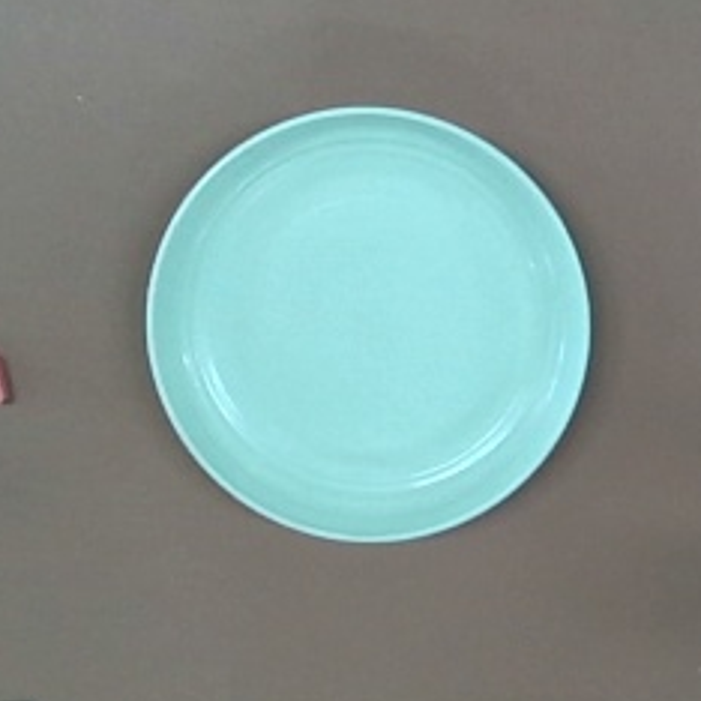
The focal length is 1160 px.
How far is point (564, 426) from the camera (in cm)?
53.1
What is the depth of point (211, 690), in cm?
57.8
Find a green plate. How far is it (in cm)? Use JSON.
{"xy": [366, 328], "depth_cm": 54.1}
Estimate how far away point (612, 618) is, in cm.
57.0
